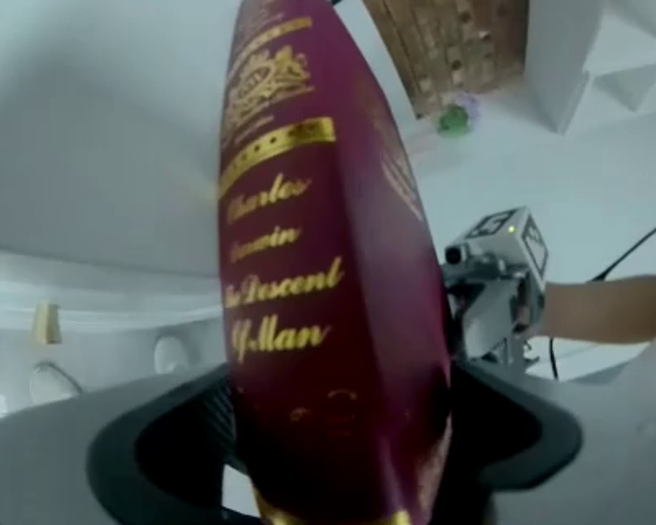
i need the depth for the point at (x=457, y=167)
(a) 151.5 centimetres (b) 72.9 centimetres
b
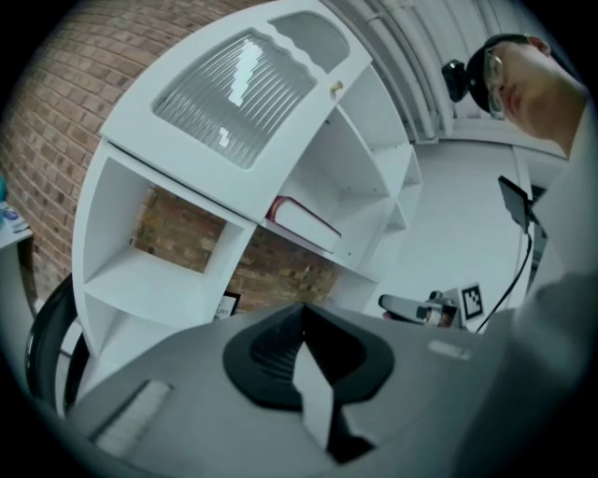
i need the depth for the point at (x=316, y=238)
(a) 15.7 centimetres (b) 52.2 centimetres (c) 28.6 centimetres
c
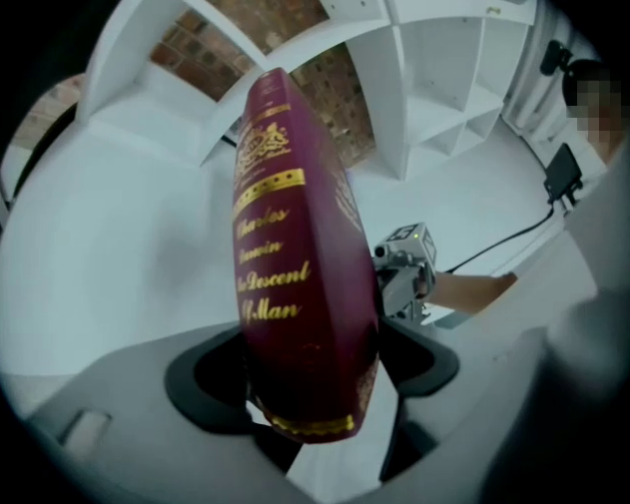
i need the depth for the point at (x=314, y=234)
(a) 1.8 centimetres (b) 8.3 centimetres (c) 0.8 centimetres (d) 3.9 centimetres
b
